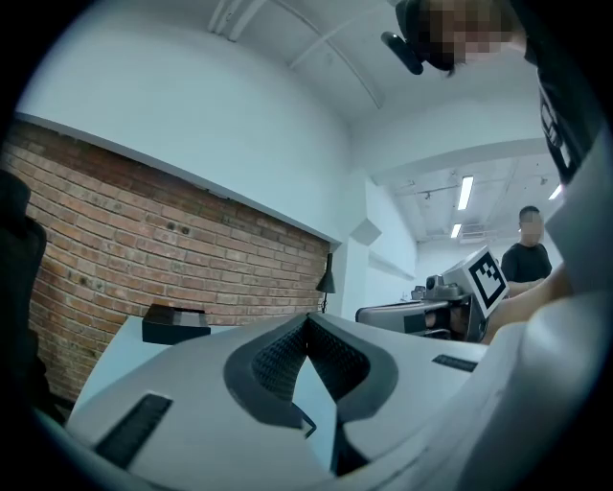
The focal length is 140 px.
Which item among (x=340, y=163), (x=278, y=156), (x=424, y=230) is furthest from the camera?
(x=424, y=230)

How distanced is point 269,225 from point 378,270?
2.000 meters

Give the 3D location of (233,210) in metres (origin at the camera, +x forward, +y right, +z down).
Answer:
(0.728, -0.395, -0.176)

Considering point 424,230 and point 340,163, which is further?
point 424,230

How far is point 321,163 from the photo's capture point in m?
1.088

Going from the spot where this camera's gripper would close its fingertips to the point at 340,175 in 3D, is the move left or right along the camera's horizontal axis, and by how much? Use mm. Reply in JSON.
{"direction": "right", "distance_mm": 321}

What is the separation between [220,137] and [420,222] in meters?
5.085

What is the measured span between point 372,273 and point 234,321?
6.244ft

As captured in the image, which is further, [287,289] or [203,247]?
[287,289]

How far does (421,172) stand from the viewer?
1.073m

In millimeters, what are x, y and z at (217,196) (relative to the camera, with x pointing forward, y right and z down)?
(671, -461, -245)

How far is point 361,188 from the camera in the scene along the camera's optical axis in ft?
3.891

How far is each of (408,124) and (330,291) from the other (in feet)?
5.811

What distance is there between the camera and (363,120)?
1485 mm

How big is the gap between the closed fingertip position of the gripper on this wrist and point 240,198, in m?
0.710

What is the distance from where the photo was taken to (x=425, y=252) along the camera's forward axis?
4.753m

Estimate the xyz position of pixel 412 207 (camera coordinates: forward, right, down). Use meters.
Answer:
(3.174, 2.741, -0.906)

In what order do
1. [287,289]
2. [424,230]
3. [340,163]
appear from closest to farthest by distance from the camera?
[287,289] < [340,163] < [424,230]

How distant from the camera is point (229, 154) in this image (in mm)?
590

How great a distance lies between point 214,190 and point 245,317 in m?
0.689

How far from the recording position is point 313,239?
1.147m

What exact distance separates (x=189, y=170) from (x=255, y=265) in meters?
0.577

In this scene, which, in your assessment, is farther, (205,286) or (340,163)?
(340,163)

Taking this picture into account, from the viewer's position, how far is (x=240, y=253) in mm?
743

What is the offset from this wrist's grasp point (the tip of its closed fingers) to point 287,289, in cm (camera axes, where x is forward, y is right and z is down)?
(82.5, -12.8, 25.7)

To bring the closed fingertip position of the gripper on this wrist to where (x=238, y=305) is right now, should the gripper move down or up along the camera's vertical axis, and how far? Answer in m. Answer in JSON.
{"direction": "down", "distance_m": 0.285}

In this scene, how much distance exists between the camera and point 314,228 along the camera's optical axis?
97.1cm
